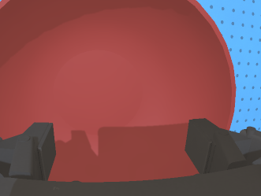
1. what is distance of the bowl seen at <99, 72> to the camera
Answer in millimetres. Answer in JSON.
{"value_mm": 153}
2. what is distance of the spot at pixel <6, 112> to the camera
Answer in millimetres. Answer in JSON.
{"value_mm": 134}
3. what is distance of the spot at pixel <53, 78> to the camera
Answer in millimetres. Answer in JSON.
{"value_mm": 149}
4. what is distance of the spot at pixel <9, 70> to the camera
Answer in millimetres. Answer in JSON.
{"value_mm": 127}
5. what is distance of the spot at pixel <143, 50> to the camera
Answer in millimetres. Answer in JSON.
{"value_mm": 150}
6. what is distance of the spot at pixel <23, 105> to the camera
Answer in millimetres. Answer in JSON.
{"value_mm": 144}
